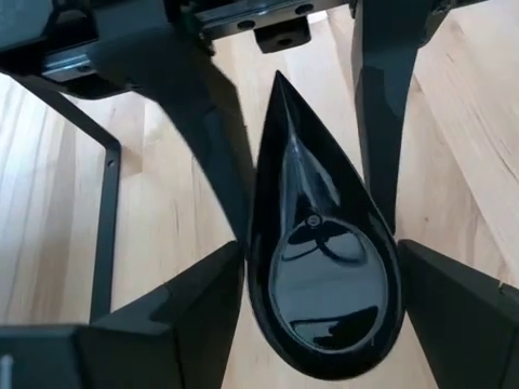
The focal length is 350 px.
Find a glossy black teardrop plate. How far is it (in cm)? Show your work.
Position in the image: (325, 287)
Edge pixels: (251, 229), (383, 221)
Span in pixels = sqrt((383 - 251)^2 + (229 - 221)^2) = 132 px
Actual span: about 3.9 cm
Distance from the camera = focal length * actual span / span in pixels = 350 * 3.9 / 132 = 10.3 cm
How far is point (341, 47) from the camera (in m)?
0.297
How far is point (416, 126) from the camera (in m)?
0.245
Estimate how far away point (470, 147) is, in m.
0.228
